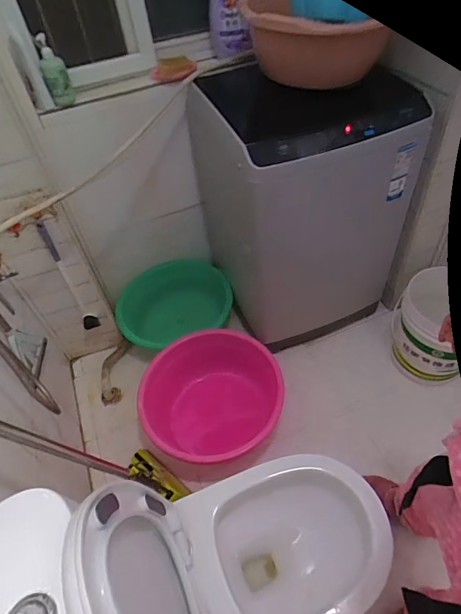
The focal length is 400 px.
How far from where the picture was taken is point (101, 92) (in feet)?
4.222

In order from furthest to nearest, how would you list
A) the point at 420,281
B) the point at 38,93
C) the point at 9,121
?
the point at 420,281, the point at 38,93, the point at 9,121

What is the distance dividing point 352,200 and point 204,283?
0.755m

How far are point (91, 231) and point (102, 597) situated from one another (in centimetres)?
132.8

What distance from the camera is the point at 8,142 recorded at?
1124mm

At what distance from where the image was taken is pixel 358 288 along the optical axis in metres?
1.531

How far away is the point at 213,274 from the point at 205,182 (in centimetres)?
38.8

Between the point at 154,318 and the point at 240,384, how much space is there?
44.2 cm

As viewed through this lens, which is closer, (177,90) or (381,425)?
(177,90)

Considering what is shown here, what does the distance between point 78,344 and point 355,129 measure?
1.271 meters

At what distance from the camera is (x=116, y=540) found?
2.402ft

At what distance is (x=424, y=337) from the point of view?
53.80 inches

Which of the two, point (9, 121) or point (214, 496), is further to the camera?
point (9, 121)

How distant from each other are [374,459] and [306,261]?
74.9 cm

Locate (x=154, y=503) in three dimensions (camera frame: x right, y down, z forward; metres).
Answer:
(-0.152, 0.393, 0.793)

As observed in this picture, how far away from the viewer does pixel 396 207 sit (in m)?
1.286

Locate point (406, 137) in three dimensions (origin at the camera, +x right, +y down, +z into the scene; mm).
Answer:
(481, -463, 1086)

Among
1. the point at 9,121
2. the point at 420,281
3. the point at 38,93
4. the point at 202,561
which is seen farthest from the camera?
the point at 420,281

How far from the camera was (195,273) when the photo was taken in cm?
174.3

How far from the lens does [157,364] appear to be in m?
1.473

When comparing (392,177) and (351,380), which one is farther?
(351,380)

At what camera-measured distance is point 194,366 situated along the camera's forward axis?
1506 mm

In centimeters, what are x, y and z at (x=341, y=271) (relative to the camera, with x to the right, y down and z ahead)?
(40.1, -12.7, 143.3)
